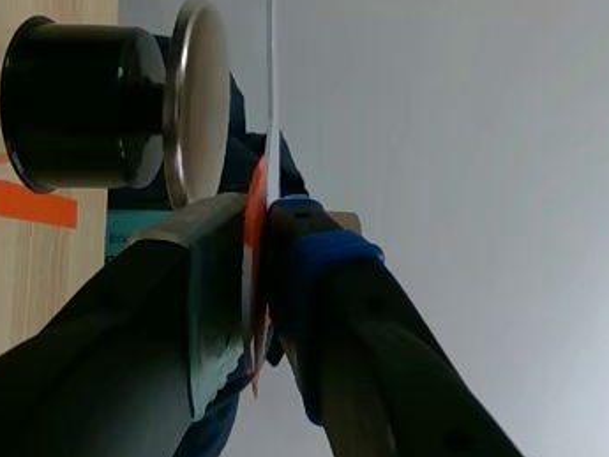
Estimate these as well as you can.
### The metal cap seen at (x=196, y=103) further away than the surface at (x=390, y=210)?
no

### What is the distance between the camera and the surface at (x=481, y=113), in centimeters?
104.9 centimeters.

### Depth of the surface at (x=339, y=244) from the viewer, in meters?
Its depth is about 0.104 meters.

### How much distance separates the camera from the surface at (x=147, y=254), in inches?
Roughly 3.9 inches from the viewpoint.

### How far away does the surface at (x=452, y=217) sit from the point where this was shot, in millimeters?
I'd estimate 1177 millimeters.

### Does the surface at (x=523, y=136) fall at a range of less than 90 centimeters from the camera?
no

